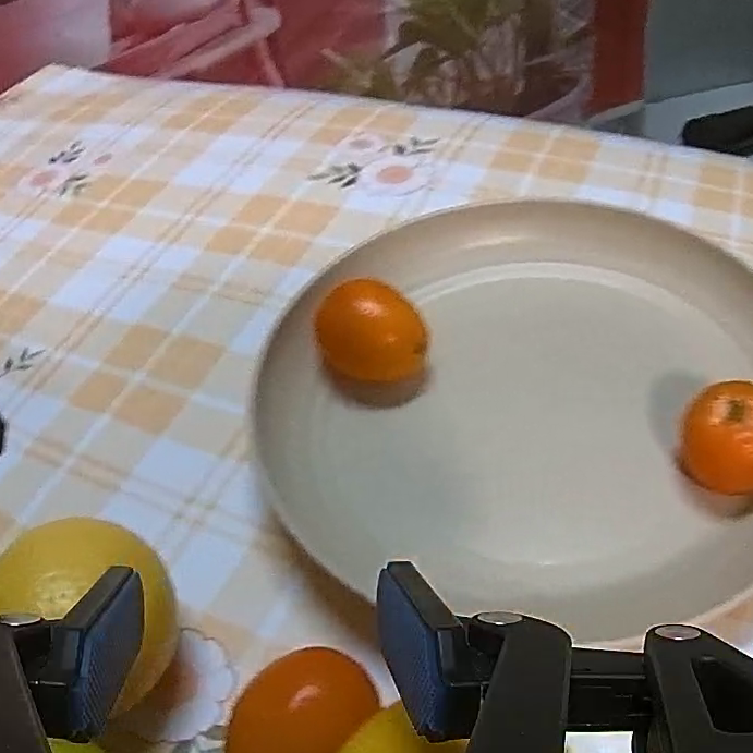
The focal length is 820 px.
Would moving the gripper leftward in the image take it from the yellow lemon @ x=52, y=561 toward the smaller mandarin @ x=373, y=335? no
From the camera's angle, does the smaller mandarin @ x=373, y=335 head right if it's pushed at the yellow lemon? no
